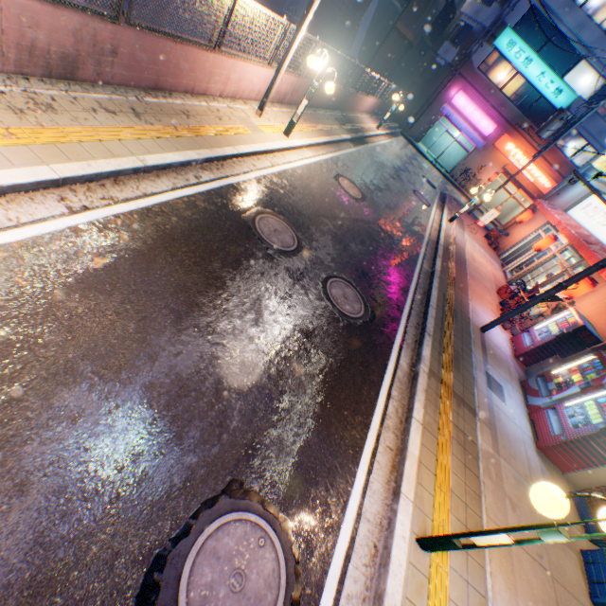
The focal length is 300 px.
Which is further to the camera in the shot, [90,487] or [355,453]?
[355,453]

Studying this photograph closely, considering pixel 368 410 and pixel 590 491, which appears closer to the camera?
pixel 368 410

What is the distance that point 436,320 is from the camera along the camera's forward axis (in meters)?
8.16

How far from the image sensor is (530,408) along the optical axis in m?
8.08

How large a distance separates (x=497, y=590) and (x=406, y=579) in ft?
5.84

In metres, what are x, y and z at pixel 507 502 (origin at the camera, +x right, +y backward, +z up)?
(3.67, -5.42, -3.56)

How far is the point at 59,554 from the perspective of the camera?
7.51ft

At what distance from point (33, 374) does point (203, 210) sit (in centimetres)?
370

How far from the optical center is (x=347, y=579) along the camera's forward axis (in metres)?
3.33

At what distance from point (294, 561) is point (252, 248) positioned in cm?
463

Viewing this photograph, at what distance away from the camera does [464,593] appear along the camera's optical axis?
3842 mm

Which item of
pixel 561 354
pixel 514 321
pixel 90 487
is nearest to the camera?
pixel 90 487

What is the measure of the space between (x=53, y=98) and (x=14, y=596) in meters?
6.16

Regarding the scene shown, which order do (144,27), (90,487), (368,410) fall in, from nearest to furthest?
(90,487) → (368,410) → (144,27)

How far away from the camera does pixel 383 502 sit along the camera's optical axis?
13.7 ft

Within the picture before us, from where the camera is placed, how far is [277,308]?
522 cm

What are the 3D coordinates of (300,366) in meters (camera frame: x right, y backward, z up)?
(-0.04, -4.75, -1.00)

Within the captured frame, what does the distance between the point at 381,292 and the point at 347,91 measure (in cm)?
1295

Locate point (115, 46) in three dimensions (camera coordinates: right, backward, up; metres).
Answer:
(-3.27, -5.29, 4.47)

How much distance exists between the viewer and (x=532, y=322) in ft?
36.2

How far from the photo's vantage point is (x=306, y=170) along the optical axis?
9617mm

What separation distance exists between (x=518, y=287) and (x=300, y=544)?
43.0ft

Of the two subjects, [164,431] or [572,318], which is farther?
[572,318]
